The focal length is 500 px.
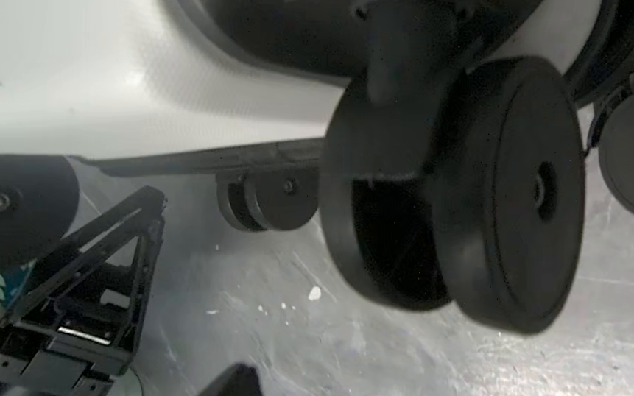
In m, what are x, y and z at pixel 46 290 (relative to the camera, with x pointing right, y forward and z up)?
(-0.142, 0.359, -0.044)

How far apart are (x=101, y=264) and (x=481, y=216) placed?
335 mm

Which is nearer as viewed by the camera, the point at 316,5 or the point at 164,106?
the point at 316,5

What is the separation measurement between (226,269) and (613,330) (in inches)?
12.82

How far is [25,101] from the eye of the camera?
0.551 ft

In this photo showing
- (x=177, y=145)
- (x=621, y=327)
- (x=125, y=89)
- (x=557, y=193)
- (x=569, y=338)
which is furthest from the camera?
(x=569, y=338)

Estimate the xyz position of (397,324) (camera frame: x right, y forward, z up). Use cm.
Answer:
(5.8, 34.9, -7.8)

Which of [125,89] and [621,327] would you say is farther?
[621,327]

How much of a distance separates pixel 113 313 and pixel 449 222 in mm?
314

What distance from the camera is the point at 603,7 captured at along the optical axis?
0.420 feet

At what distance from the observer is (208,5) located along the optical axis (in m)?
0.115

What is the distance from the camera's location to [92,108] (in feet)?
0.515

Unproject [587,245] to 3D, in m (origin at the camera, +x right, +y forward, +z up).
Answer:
(0.145, 0.248, -0.027)

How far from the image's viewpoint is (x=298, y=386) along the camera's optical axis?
1.388 feet

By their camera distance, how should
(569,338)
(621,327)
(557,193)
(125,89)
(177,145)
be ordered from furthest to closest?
(569,338)
(621,327)
(177,145)
(125,89)
(557,193)

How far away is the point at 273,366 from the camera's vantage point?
44.3 cm

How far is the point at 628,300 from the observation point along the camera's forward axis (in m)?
0.234

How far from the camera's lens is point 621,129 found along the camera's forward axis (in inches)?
7.50

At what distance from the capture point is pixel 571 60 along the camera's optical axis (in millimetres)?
139

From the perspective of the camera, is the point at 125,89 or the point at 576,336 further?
the point at 576,336

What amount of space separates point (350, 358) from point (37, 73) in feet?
0.921

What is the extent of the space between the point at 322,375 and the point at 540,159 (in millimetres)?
331

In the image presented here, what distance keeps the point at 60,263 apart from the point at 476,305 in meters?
0.329
